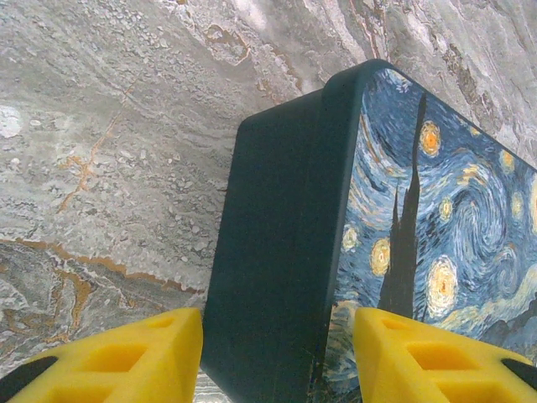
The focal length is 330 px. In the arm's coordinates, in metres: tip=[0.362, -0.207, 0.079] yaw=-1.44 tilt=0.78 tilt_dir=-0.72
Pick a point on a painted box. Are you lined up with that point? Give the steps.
Painted box: at (285, 277)
Where the gripper would land if lowered vertically: (277, 325)
Error right in the picture: about 0.008 m
Error up in the picture: about 0.012 m
Picture right, in the arm's axes = (cos(yaw), sin(yaw)) = (cos(-1.44), sin(-1.44)) = (0.130, -0.991)
Picture up, in the arm's axes = (-sin(yaw), cos(yaw)) = (0.991, 0.130)
Move = error right * picture right + error up * picture up = 0.008 * (0.130, -0.991) + 0.012 * (0.991, 0.130) = (0.013, -0.006) m
New position = tip + move = (0.362, -0.207) + (0.013, -0.006) = (0.375, -0.213) m
Distance to move = sqrt(0.013^2 + (-0.006)^2) = 0.014 m
Lined up (within 0.02 m)? 0.014 < 0.02, so yes
